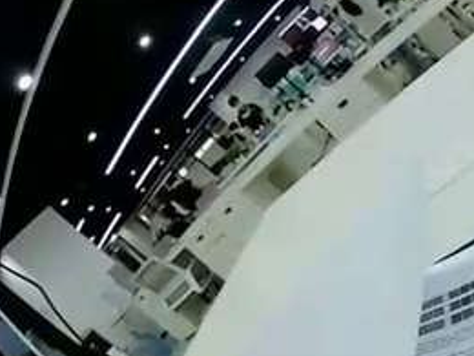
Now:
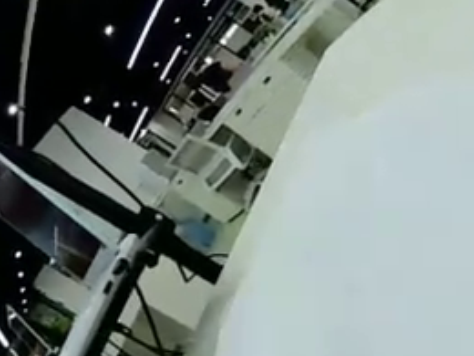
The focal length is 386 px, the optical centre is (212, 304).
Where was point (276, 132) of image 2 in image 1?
[228, 265]
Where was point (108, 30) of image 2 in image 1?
[92, 135]
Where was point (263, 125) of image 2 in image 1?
[221, 253]
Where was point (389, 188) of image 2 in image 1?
out of view
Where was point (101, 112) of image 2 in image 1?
[75, 216]
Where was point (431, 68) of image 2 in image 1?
[307, 276]
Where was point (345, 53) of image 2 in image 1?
[275, 224]
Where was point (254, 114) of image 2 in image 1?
[213, 241]
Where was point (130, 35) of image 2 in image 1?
[112, 141]
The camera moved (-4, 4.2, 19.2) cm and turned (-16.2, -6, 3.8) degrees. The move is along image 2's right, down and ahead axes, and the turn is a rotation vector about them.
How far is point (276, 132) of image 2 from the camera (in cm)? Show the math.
Match in image 1: (228, 265)
Lens distortion: too large to triangulate
Estimated depth ≈ 248.6 cm
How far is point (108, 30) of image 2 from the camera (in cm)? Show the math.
Match in image 1: (92, 135)
Lens distortion: too large to triangulate
Estimated depth ≈ 382.4 cm
